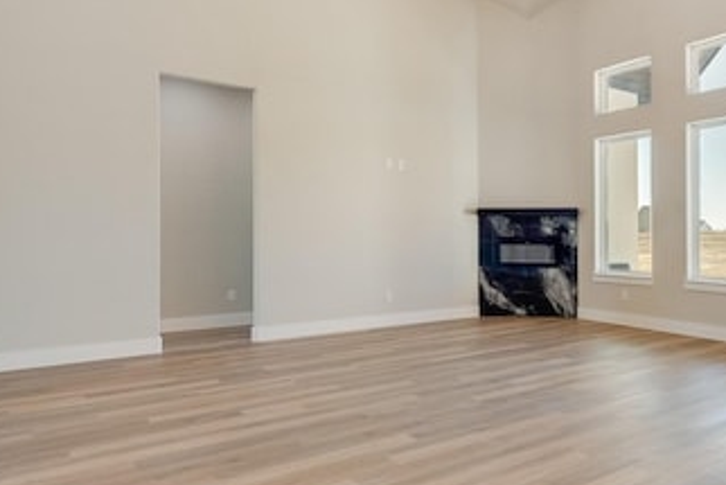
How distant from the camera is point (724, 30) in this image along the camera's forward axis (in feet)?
18.2

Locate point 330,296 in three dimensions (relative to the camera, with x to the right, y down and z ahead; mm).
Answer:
(-288, 610, 6996)

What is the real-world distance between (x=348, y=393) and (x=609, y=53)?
208 inches

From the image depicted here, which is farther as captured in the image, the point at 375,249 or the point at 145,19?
the point at 375,249

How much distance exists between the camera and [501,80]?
8065 millimetres

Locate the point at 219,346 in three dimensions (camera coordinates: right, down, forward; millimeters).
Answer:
(-1321, 1027, 6388)

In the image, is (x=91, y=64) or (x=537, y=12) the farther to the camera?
(x=537, y=12)

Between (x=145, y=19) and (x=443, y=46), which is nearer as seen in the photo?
(x=145, y=19)

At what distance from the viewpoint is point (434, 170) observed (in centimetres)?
772

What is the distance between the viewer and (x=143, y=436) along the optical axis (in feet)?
12.0

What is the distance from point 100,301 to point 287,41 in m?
3.18

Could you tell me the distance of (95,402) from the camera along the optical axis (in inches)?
175

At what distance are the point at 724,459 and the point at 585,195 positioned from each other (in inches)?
199

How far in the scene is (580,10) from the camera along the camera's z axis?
7359 millimetres

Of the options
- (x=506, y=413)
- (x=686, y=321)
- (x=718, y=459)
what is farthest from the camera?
(x=686, y=321)

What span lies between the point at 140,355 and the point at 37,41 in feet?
9.30

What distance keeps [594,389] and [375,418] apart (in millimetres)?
1570

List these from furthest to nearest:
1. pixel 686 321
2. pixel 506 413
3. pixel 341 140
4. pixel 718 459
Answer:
pixel 341 140 > pixel 686 321 > pixel 506 413 > pixel 718 459

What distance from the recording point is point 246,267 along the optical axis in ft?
26.5

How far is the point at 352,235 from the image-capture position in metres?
7.16

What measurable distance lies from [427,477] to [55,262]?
4.29 meters

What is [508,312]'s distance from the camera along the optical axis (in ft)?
25.6

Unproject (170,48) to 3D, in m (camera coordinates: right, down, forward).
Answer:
(-1.74, -1.85, 6.26)
